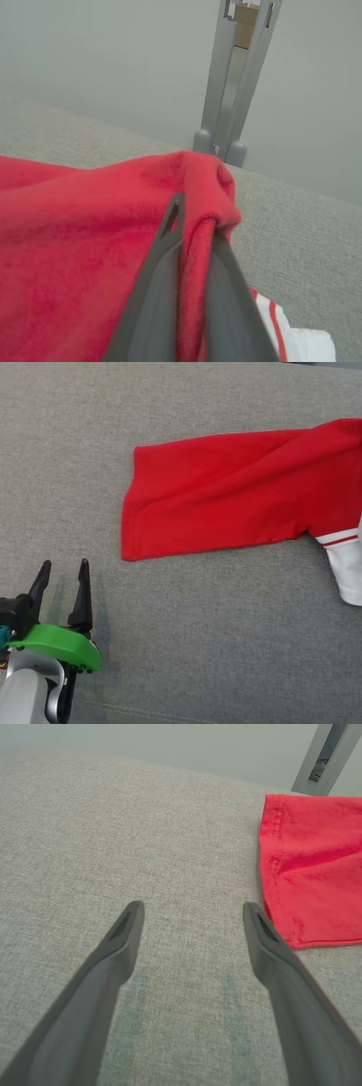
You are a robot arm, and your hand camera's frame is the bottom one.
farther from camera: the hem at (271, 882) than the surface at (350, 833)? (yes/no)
no
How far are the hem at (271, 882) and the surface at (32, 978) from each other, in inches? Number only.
6.5
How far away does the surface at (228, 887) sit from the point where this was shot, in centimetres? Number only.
18.0
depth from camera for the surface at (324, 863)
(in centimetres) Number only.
20.3
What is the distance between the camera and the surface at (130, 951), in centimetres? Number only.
8.4
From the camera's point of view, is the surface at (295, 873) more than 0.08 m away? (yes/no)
yes
